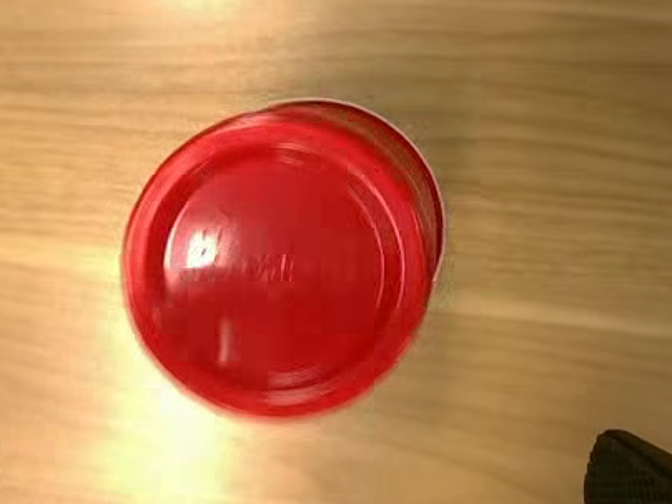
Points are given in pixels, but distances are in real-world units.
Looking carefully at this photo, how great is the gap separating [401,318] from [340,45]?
5.24 inches

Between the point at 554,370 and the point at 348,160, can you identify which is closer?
the point at 348,160

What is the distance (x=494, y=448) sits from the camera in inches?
9.74

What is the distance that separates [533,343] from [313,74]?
12.5cm

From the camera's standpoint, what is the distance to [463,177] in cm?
23.6

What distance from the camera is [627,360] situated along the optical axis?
0.796ft

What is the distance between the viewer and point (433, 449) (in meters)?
0.248

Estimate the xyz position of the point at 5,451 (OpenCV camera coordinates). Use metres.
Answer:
(-0.134, 0.081, 0.252)

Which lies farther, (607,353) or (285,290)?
(607,353)

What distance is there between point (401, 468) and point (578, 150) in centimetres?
13.2

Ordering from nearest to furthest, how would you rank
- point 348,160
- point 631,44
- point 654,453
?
1. point 654,453
2. point 348,160
3. point 631,44

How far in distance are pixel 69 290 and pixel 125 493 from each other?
3.33 inches

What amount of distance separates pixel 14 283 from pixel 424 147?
0.540ft

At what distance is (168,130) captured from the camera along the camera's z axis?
235 mm

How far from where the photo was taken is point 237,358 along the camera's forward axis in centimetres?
13.0

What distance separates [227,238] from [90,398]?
6.10 inches

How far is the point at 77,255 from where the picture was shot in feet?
0.792

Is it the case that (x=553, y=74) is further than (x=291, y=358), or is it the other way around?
(x=553, y=74)

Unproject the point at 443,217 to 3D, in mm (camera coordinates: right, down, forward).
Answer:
(38, -12, 237)

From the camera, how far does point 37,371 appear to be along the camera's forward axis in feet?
0.812

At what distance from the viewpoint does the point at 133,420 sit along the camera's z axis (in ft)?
0.817

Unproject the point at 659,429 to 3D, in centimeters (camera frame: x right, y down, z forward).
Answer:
(11.6, 6.4, 24.6)

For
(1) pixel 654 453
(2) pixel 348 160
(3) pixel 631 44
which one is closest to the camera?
(1) pixel 654 453
